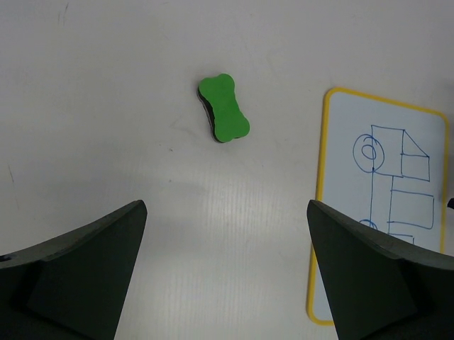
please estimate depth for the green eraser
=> 306mm
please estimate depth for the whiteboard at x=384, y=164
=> 369mm
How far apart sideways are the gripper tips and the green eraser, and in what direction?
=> Right by 2mm
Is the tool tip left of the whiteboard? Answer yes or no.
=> Yes
